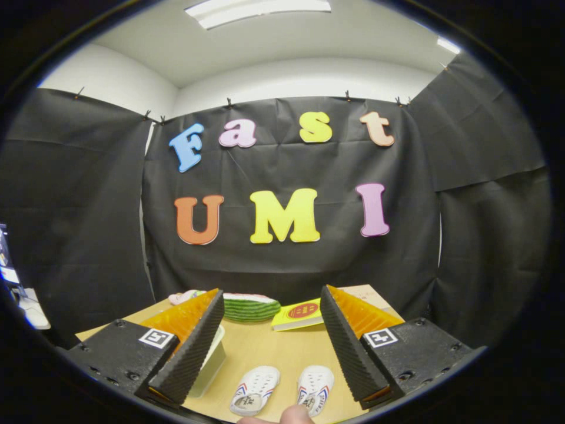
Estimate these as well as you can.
Estimate the camera's range to pixel (225, 115). Answer in centimeters. A rough figure will do. -> I'd say 103 centimeters.
Work out how far pixel (419, 125) is from the camera's viewpoint. Answer in centimeters. A rough figure will do. -> 83 centimeters or so.
How far is pixel (378, 258) from where the picture was taken? Answer in centimeters. A rough figure will do. -> 85 centimeters or so.
Let me know the depth of pixel (183, 272). Answer in centimeters. A rough figure will do. -> Somewhere near 94 centimeters.
ok so pixel (413, 243) and pixel (156, 115), which one is further away from the camera in this shot -> Pixel (156, 115) is further away.
Estimate how far from the lens pixel (289, 286) is. Answer in centimeters. A rough figure will do. -> Estimated at 88 centimeters.
